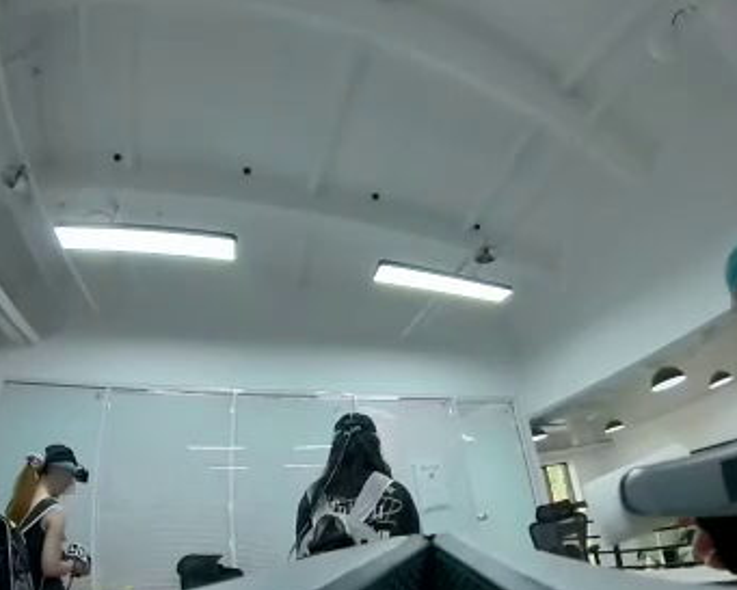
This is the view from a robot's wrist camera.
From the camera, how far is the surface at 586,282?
2.90 m
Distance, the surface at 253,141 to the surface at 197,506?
2.60 m
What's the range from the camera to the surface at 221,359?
2.67 m
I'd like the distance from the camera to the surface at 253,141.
2.29 m
